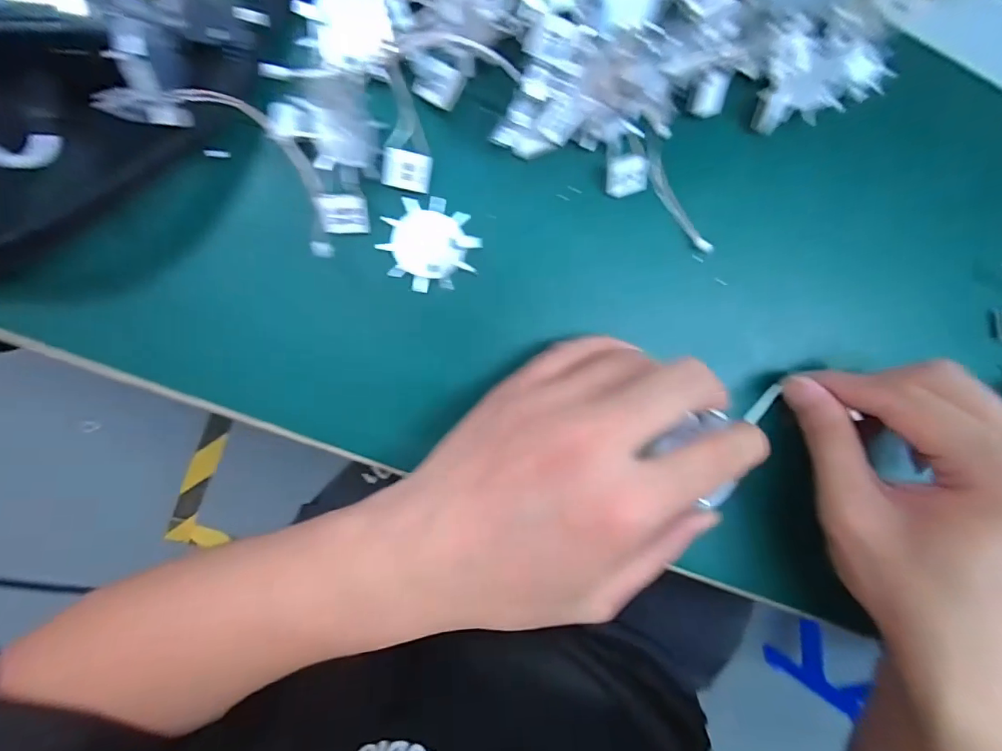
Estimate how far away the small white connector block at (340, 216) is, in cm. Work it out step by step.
Edges: (318, 211), (368, 211)
True span ~ 2.2 cm
Apparent span = 368 - 318 = 50 px
Focal length ~ 480 px
Depth = focal length * true span / apparent span = 480 * 2.2 / 50 = 21.1 cm
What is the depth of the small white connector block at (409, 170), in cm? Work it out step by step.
Edges: (381, 166), (431, 174)
True span ~ 2.2 cm
Apparent span = sqrt((431 - 381)**2 + (174 - 166)**2) = 51 px
Depth = focal length * true span / apparent span = 480 * 2.2 / 51 = 20.7 cm
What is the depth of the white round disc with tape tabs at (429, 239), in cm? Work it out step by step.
Edges: (375, 245), (482, 245)
True span ~ 4.8 cm
Apparent span = 482 - 375 = 107 px
Depth = focal length * true span / apparent span = 480 * 4.8 / 107 = 21.5 cm
